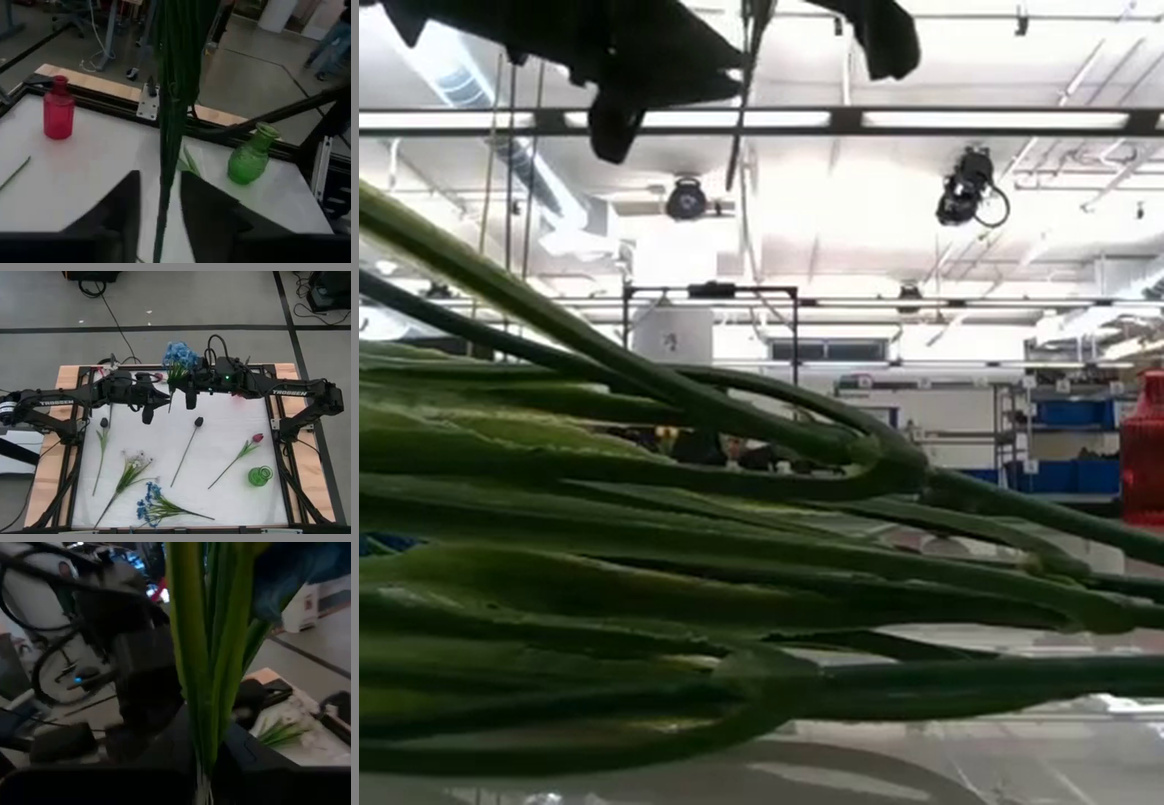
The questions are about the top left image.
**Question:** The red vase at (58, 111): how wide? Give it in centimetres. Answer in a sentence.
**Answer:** The breadth of the red vase at (58, 111) is about 5.7 cm.

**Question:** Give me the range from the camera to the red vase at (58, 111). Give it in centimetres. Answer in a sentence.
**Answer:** From the viewpoint of this photo, the red vase at (58, 111) is 47.1 cm away.

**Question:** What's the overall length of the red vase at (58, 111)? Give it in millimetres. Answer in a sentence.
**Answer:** Based on the photo, the length of the red vase at (58, 111) is estimated at 130 mm.

